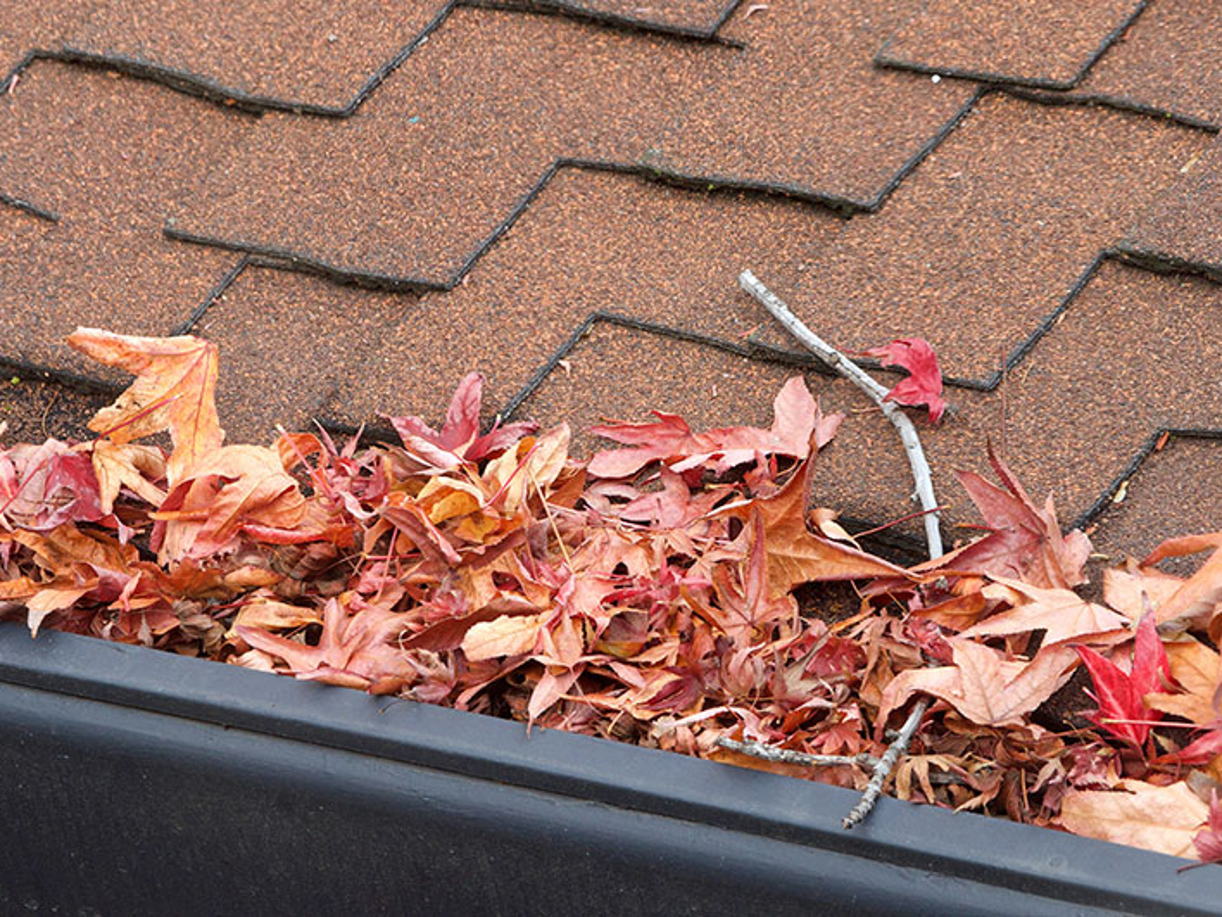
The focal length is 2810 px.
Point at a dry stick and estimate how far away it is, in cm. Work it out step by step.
Pixel: (919, 477)
Opposite edges: (755, 275), (870, 812)
Size in pixels = sqrt((870 - 755)^2 + (812 - 275)^2) = 549 px
True size: about 23.0 cm
Distance = focal length * true size / size in pixels = 2810 * 23.0 / 549 = 117.7 cm
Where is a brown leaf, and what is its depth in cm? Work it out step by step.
Pixel: (984, 683)
Opposite edges: (879, 696), (1074, 669)
Size in pixels = sqrt((1074 - 879)^2 + (696 - 669)^2) = 197 px
True size: about 7.6 cm
Distance = focal length * true size / size in pixels = 2810 * 7.6 / 197 = 108.4 cm
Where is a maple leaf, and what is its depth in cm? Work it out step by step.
Pixel: (717, 442)
Opposite edges: (592, 458), (841, 420)
Size in pixels = sqrt((841 - 592)^2 + (458 - 420)^2) = 252 px
True size: about 10.6 cm
Distance = focal length * true size / size in pixels = 2810 * 10.6 / 252 = 118.2 cm
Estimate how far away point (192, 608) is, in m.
1.177
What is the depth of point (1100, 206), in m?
1.227
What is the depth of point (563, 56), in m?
1.350
